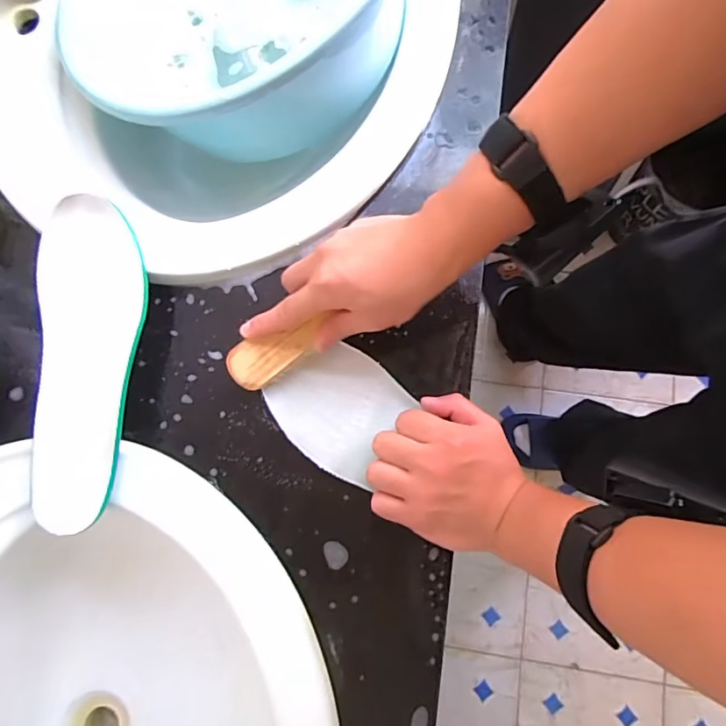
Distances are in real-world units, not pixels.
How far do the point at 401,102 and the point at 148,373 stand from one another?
0.330 metres

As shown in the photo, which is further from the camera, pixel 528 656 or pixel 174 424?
pixel 528 656

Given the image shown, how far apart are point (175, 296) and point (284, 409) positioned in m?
0.141

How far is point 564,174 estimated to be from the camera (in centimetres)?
28.4

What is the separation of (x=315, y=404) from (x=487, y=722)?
1003 mm

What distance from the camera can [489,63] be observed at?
1.501 ft

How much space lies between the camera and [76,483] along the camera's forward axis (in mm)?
376

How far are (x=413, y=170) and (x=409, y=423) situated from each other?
23.4cm

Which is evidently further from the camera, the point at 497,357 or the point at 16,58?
the point at 497,357

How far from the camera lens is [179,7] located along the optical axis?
18.97 inches

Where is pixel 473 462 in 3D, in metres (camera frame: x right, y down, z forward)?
(0.079, 0.071, 0.351)

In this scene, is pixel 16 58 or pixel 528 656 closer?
pixel 16 58

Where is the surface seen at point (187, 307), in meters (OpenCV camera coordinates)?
(-0.152, -0.048, 0.424)

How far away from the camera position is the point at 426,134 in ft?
1.459

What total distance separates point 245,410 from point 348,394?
0.284 feet

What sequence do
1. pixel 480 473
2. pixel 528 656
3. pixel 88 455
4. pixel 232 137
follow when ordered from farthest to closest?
pixel 528 656 > pixel 232 137 > pixel 88 455 > pixel 480 473

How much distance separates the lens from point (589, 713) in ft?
3.346

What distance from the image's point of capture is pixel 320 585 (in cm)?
37.6

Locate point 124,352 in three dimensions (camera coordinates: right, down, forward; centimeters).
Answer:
(-20.2, -0.9, 41.4)

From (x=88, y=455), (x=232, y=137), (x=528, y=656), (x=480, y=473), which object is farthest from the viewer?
(x=528, y=656)

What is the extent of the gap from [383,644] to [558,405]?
911mm

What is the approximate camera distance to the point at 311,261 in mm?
353

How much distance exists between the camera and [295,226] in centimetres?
42.4
